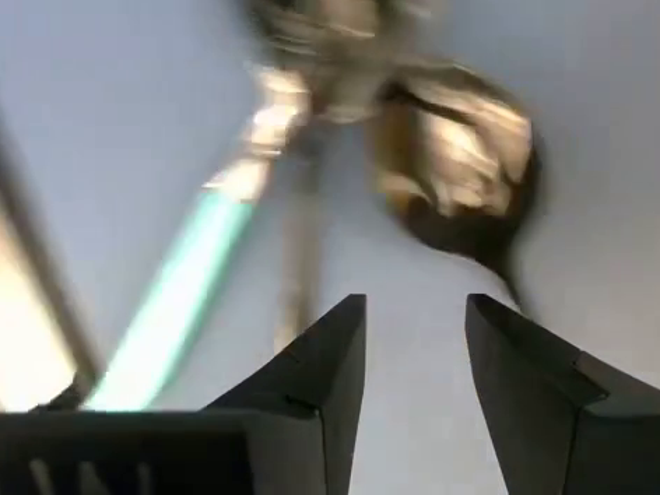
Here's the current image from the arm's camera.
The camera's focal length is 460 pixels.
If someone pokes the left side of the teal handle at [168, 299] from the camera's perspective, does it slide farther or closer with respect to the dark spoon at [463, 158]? Closer
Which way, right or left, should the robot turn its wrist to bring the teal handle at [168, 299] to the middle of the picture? Left
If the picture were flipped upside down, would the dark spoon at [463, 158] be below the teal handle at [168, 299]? Yes
